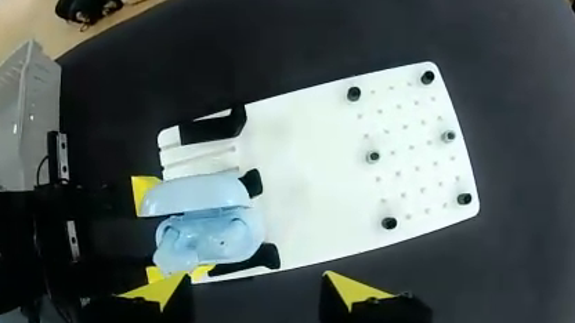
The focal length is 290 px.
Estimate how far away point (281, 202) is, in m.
0.26
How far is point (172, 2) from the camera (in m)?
0.32
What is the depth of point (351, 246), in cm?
24.6
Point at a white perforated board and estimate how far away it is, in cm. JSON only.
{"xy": [326, 202], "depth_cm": 25.3}
